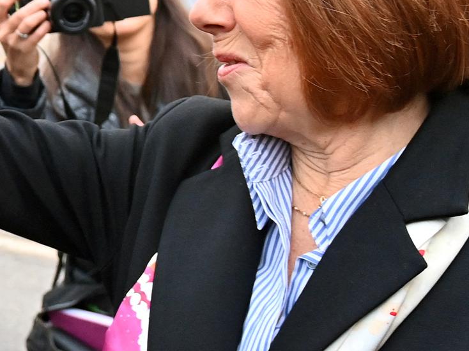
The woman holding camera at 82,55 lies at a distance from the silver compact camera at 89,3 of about 0.22 meters.
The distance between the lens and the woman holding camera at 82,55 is 2.07 meters.
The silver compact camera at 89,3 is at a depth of 1.85 meters.
